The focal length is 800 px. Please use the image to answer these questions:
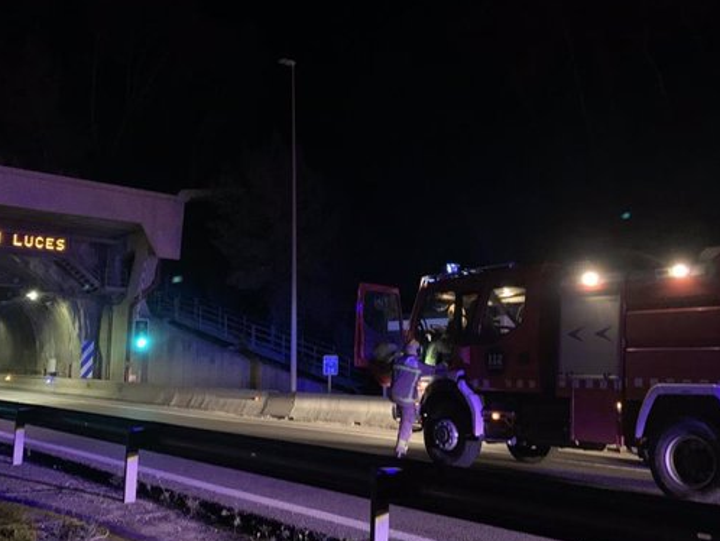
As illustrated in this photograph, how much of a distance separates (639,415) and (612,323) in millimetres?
1181

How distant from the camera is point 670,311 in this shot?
352 inches

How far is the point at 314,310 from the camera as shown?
125ft

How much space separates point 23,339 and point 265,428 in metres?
31.9

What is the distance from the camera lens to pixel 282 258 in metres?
37.0

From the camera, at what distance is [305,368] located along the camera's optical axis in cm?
3613

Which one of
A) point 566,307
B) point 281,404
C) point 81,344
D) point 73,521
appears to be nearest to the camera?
point 73,521

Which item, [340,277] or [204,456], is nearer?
[204,456]

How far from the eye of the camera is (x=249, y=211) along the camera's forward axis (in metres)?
36.8

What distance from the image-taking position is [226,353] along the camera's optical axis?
1407 inches

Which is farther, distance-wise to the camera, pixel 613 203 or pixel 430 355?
pixel 613 203

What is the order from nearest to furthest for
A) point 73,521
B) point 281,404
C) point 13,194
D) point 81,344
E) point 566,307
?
point 73,521 < point 566,307 < point 281,404 < point 13,194 < point 81,344

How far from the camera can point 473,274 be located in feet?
39.0

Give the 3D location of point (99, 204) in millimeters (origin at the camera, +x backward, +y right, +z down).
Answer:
(-29881, -9542, -2399)

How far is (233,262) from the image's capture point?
3758 centimetres

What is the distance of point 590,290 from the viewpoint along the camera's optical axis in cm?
995

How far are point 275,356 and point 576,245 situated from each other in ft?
46.1

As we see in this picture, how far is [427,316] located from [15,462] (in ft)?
20.5

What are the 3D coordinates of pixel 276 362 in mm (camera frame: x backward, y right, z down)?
(-36149, -3720, 4126)

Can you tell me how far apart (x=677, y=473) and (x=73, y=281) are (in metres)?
28.6

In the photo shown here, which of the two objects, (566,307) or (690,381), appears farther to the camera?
(566,307)

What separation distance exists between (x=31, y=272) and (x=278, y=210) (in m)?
10.7

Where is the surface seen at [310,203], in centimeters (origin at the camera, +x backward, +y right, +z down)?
(-3697, -227, -307)
